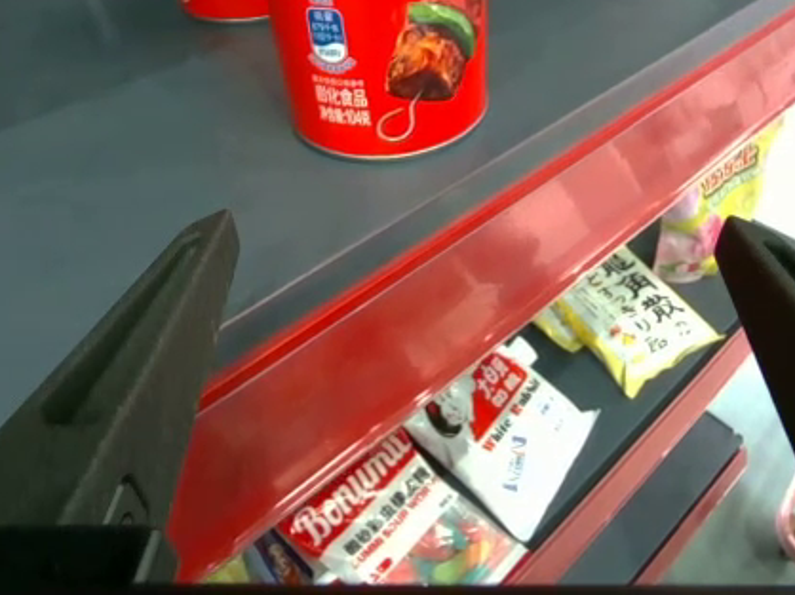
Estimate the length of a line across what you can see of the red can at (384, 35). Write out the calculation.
Physical span ≈ 6.2 cm
Edges: (274, 35), (485, 35)
Span in pixels = 485 − 274 = 211 px
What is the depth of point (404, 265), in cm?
16.5
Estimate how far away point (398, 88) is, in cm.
18.0
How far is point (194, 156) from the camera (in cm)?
20.5
